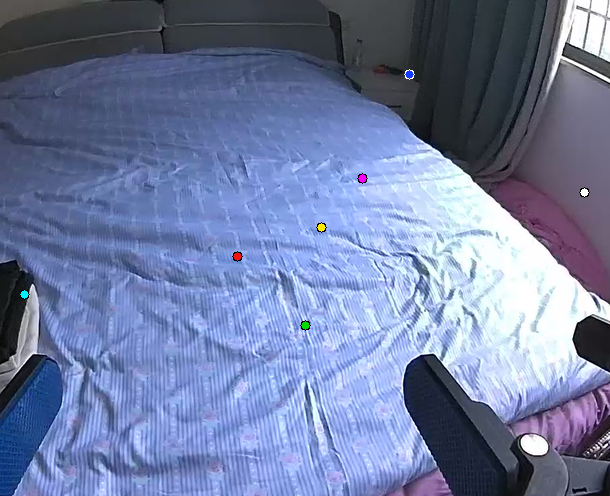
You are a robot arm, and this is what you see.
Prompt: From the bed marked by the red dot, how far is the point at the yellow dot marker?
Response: Just about 21.1cm.

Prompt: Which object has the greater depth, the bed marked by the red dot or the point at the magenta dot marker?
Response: The point at the magenta dot marker, I'd say.

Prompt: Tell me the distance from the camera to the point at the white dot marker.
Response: Looks like 151.8cm.

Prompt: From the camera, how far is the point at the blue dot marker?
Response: Its depth is about 249.7cm.

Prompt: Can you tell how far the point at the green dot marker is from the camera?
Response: Roughly 69.6cm.

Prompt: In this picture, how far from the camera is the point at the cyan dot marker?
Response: I'd estimate 57.9cm.

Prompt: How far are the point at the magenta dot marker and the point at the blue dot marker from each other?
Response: About 176.2cm apart.

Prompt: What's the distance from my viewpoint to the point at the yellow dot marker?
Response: 91.0cm or so.

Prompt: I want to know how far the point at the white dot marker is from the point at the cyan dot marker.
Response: I get 199.2cm.

